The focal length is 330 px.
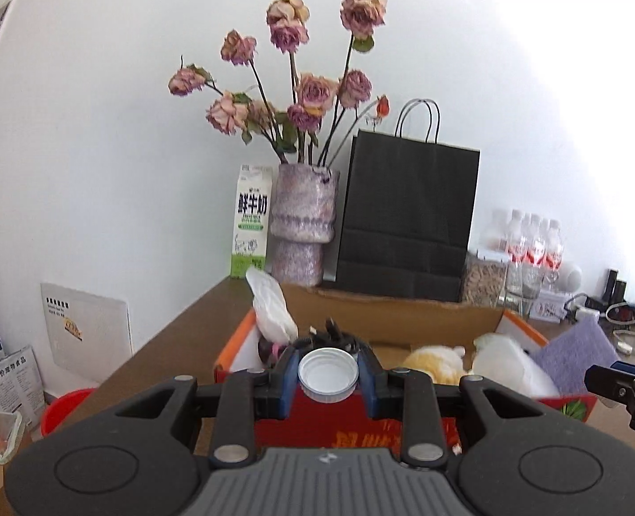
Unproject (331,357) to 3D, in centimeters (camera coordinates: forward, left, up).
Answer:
(13.2, -0.6, -4.1)

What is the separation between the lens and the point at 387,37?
65.3cm

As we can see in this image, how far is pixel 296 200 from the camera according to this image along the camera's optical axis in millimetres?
627

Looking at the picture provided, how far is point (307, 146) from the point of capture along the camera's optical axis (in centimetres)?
61.3

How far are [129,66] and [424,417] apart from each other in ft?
3.341

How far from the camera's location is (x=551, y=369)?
0.262 meters

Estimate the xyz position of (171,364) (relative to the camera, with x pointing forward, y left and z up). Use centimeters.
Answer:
(32.6, 16.1, -11.5)

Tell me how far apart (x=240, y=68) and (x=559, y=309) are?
3.055 ft

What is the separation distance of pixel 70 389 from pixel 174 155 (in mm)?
959

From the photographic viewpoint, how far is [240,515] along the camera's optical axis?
1.57 inches

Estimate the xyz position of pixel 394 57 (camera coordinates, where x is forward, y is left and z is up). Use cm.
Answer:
(66.2, -17.6, 47.4)

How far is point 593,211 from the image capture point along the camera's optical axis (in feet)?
2.232

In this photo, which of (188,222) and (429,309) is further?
(188,222)

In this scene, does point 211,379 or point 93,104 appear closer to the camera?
point 211,379

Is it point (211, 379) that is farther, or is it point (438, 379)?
point (211, 379)

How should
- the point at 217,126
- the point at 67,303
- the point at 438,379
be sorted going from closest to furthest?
the point at 438,379 < the point at 217,126 < the point at 67,303

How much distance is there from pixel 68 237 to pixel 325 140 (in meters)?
0.820

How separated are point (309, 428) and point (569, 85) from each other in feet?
3.303

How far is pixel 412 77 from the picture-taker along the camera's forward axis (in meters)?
0.668

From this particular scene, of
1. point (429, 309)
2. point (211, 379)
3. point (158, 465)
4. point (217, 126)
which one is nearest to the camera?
point (158, 465)

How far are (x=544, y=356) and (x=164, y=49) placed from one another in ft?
3.340

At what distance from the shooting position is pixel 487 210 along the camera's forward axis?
0.714 m

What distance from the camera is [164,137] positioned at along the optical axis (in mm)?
739
